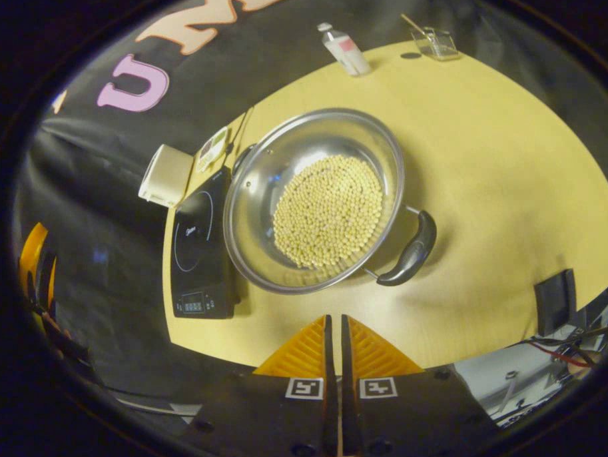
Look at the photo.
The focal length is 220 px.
[INFO] depth at pixel x=182, y=272: 46 cm
[INFO] depth at the induction cooktop at x=199, y=247: 42 cm
[INFO] depth at pixel x=214, y=220: 41 cm
[INFO] depth at the desk at x=505, y=187: 17 cm
[INFO] depth at the pot at x=313, y=201: 34 cm
[INFO] depth at pixel x=479, y=199: 19 cm
[INFO] depth at pixel x=455, y=189: 21 cm
[INFO] pixel x=455, y=133 camera range: 22 cm
